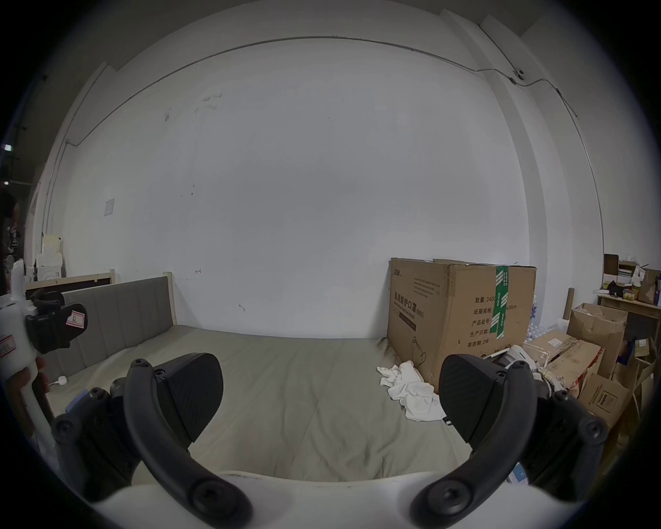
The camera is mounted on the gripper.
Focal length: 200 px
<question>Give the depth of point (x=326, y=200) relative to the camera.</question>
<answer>1.123m</answer>
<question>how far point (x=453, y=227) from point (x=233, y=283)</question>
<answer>1.499m</answer>
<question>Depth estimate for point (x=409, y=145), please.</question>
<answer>1.105m</answer>
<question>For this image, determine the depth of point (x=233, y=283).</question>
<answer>1.141m</answer>
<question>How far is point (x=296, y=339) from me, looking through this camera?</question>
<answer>1.109m</answer>
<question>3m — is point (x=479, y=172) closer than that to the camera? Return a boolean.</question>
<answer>true</answer>
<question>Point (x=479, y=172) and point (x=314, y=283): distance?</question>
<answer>1.491m</answer>
